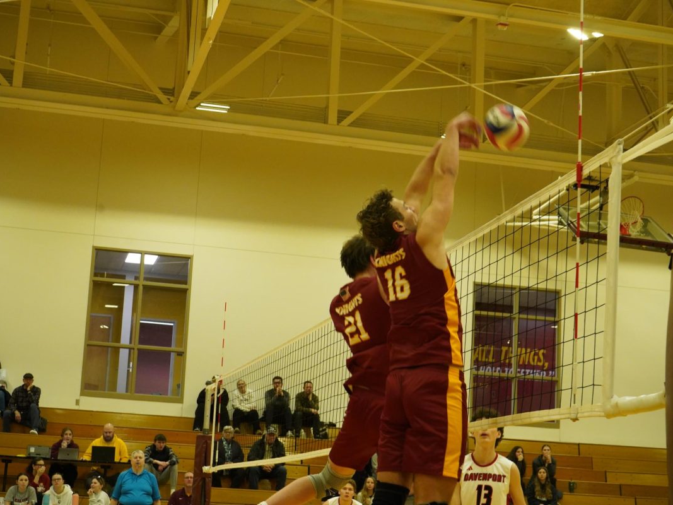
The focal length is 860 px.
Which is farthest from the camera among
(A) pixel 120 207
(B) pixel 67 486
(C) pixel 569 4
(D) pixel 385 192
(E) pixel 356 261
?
(A) pixel 120 207

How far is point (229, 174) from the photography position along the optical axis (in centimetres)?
2052

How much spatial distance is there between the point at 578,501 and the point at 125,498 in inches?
353

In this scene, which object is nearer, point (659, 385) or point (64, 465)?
point (64, 465)

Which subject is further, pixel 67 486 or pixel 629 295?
pixel 629 295

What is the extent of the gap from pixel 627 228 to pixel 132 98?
36.4 feet

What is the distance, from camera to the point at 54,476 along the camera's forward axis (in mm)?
13738

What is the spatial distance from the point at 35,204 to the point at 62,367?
3.76 metres

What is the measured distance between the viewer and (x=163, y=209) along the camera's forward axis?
20049 millimetres

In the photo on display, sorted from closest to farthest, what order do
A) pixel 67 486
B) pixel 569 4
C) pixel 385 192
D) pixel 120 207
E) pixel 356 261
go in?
pixel 385 192, pixel 356 261, pixel 67 486, pixel 569 4, pixel 120 207

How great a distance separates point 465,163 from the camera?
2129 cm

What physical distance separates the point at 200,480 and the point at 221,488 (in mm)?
4651

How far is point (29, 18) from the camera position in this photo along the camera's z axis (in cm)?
1981

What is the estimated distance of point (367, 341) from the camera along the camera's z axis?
5.42 metres

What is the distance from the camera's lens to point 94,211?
1977 centimetres

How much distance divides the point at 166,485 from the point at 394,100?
36.2ft

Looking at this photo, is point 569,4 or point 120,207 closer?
point 569,4

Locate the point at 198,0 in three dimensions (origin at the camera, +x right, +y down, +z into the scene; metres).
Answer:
(-2.42, -4.44, 15.06)

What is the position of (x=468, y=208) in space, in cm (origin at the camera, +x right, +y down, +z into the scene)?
(332, -110, 2159)

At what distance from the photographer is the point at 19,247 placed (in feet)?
63.4

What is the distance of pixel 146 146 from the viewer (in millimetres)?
20169

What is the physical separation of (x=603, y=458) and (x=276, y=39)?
12.0m

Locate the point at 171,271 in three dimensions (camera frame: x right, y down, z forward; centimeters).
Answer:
(-389, 45, 2010)
